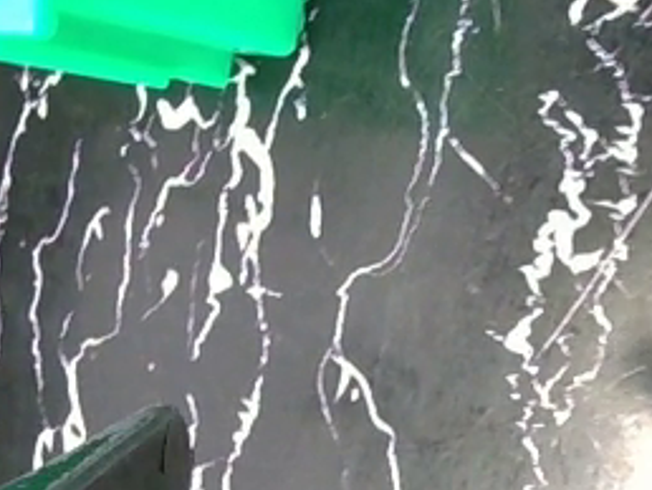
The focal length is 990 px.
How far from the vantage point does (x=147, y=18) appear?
0.732 feet

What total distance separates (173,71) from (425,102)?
6.5cm

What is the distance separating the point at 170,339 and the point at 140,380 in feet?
0.062

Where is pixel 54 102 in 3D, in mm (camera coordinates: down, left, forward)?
(-45, 85, 335)

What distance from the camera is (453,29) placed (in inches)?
9.00

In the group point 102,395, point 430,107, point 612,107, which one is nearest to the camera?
point 612,107

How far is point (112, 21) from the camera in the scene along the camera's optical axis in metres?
0.217

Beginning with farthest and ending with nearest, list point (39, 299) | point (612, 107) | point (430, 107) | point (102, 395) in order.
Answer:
point (39, 299), point (102, 395), point (430, 107), point (612, 107)

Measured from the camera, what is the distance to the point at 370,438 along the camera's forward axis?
24.2 cm

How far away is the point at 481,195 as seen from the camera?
0.728 ft

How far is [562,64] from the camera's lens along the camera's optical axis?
0.209 metres

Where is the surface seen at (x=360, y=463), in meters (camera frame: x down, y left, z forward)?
(0.054, -0.009, 0.244)

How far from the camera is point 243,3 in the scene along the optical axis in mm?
241

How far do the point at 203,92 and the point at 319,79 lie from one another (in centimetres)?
4.4

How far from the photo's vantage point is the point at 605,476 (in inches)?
7.81

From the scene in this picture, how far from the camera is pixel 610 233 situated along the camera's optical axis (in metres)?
0.199

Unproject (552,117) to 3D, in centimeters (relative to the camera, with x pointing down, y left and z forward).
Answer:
(-2.7, -4.9, 21.0)

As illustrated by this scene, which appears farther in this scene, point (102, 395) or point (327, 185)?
point (102, 395)

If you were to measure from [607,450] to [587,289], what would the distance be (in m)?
0.034

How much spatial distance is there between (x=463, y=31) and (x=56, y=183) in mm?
160

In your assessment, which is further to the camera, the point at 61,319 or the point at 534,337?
the point at 61,319

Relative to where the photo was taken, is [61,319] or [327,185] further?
[61,319]

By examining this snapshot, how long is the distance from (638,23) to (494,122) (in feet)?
0.128
